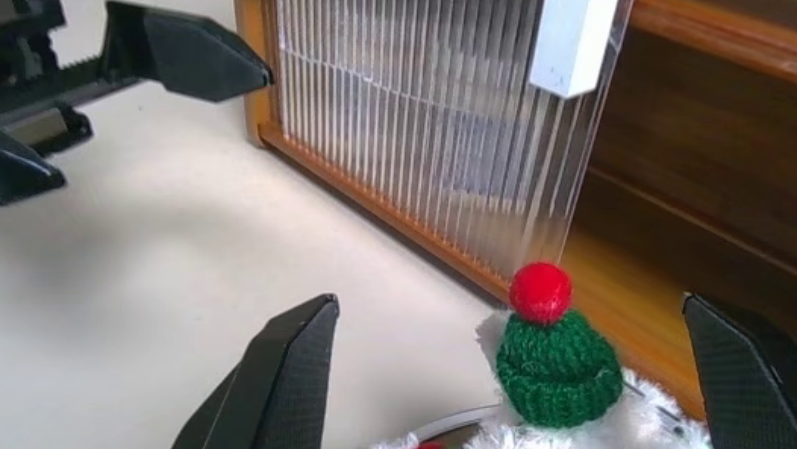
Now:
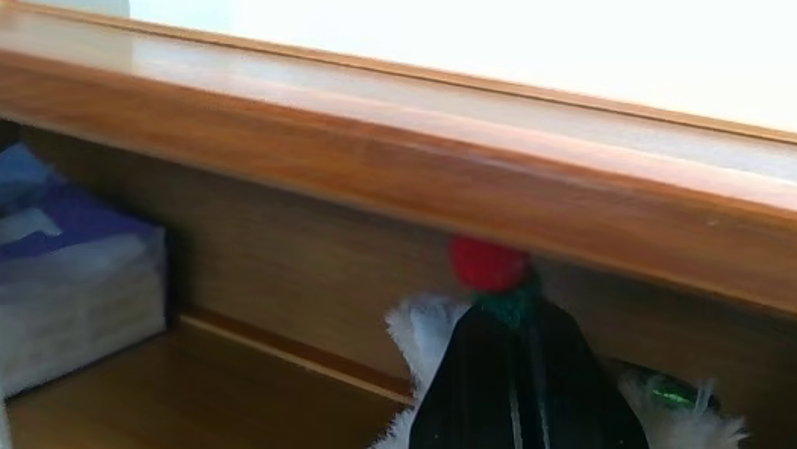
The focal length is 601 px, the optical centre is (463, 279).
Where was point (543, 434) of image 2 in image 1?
on the gripper
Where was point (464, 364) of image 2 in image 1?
on the gripper
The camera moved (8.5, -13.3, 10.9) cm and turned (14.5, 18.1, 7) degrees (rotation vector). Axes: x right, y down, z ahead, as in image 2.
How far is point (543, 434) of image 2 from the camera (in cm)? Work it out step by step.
Match in image 1: it moves with the camera, so can't triangulate
Depth ≈ 7.1 cm
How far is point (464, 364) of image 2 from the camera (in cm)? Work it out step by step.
Match in image 1: it moves with the camera, so can't triangulate
Depth ≈ 8.1 cm
